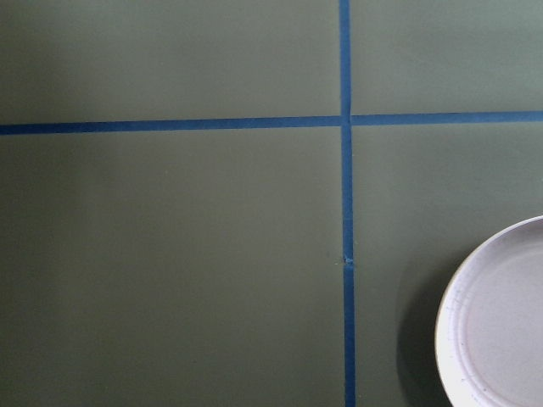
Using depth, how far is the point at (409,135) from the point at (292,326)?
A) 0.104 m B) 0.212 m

B

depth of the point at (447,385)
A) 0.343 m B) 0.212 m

A

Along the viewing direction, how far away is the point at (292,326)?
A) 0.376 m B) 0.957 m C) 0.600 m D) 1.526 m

A

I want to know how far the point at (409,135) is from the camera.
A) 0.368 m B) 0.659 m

A

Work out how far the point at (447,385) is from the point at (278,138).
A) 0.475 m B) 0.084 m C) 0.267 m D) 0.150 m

C

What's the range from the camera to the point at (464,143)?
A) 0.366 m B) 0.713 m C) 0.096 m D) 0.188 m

A

